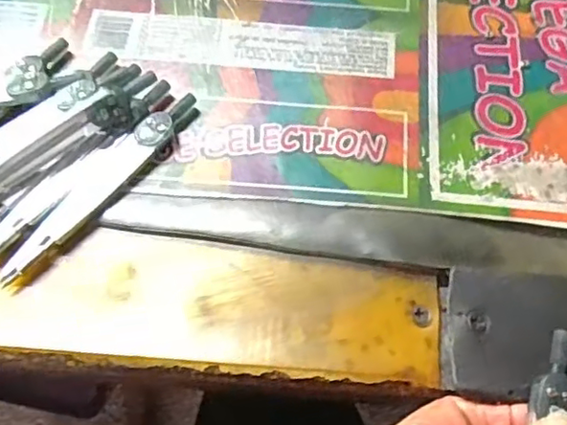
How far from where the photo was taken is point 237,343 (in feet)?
0.780

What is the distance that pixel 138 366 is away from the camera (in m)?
0.241

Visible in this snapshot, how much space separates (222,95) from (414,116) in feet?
0.301

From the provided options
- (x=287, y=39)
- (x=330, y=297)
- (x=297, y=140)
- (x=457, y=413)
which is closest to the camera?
(x=457, y=413)

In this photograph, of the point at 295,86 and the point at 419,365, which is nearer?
the point at 419,365

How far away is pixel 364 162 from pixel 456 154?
0.042 metres

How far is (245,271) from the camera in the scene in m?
0.254

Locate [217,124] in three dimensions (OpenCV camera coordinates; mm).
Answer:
(-31, -41, 291)

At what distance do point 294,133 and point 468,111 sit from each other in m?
0.083

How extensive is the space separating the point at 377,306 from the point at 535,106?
5.05 inches

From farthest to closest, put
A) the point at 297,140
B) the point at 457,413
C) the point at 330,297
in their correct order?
the point at 297,140 > the point at 330,297 > the point at 457,413

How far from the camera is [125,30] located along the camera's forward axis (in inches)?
12.40

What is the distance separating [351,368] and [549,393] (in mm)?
71

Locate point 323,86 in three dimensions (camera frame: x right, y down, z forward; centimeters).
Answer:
(1.9, -6.1, 29.8)

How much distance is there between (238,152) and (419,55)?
0.105m

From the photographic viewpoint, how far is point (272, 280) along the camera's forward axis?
25.1cm

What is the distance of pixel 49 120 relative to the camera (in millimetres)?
271

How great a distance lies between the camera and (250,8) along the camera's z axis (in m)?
0.321

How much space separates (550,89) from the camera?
294 millimetres

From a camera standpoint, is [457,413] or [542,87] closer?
[457,413]

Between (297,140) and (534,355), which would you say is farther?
(297,140)

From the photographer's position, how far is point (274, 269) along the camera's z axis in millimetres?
254

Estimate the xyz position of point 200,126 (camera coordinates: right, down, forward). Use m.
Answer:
(-0.039, -0.040, 0.291)
